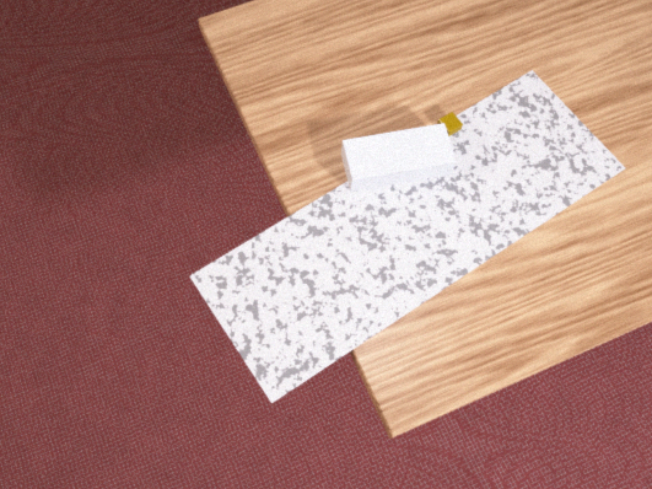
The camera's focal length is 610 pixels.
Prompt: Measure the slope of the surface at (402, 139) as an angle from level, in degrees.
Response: 0°

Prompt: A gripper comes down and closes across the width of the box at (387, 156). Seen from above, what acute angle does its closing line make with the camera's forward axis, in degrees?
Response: 12°

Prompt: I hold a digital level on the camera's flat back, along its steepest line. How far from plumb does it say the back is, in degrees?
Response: 66°

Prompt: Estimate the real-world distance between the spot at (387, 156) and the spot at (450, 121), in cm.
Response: 12.5 centimetres

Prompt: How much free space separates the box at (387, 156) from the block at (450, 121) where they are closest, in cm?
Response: 1.0 centimetres

